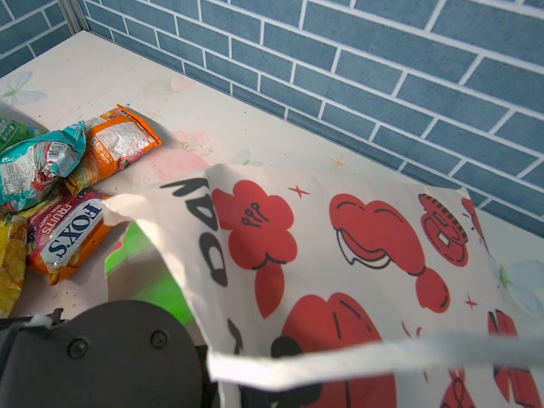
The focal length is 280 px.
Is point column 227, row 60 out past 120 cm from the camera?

no

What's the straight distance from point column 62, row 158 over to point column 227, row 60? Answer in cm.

33 cm

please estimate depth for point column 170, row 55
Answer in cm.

58 cm

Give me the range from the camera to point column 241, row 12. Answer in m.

0.44 m

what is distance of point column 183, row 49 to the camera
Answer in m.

0.55 m

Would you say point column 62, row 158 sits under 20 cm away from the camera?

no

